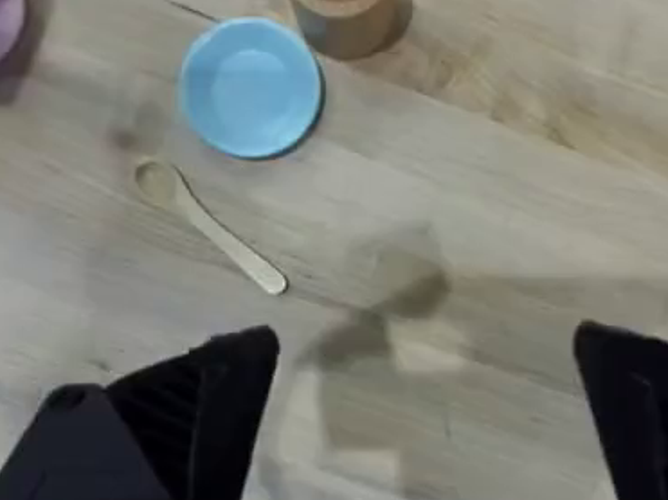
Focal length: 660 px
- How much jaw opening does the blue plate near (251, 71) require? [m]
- 0.080m
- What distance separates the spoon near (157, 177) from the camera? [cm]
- 38.2cm
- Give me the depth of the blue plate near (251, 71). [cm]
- 38.1cm
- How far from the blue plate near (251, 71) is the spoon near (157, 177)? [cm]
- 8.2cm
